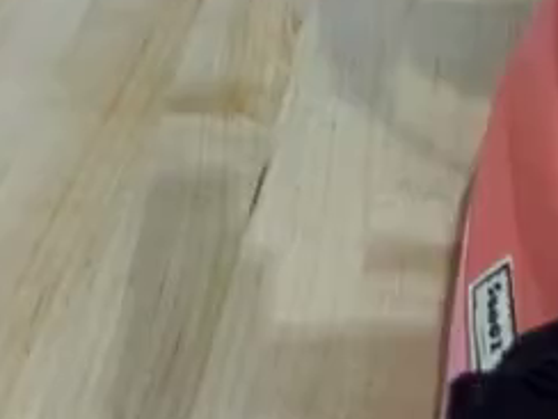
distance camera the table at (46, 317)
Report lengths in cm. 29.4
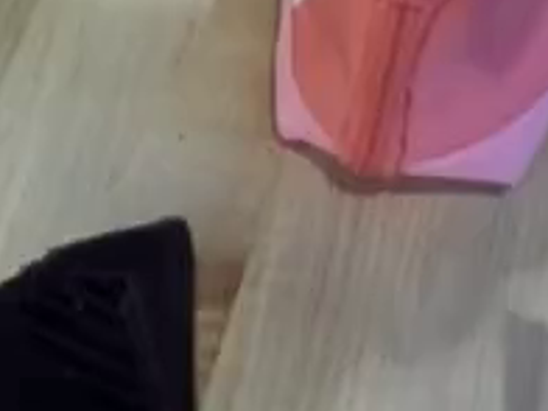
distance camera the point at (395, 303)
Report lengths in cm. 30.3
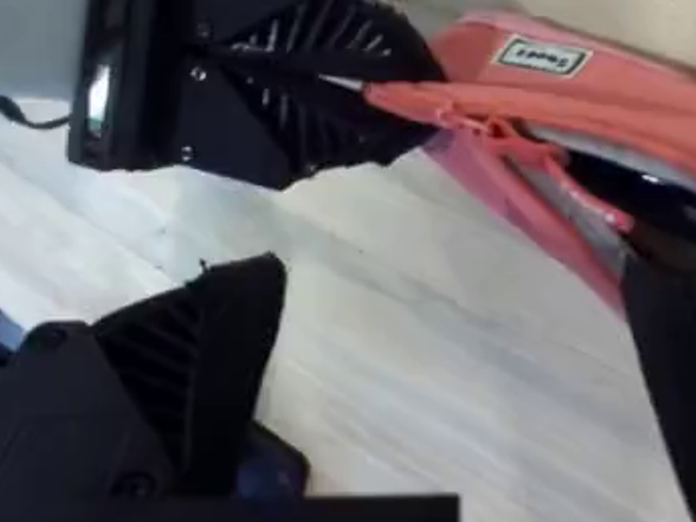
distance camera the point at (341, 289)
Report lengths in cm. 43.9
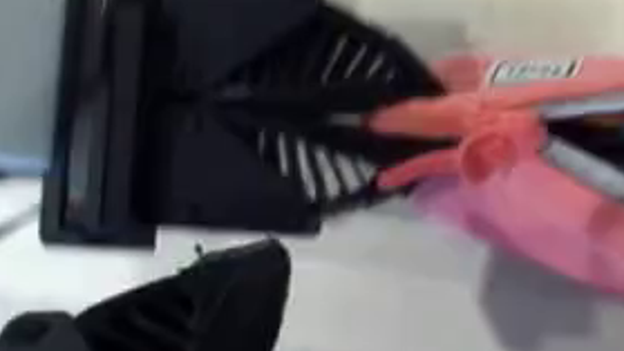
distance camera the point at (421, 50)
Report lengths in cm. 38.6
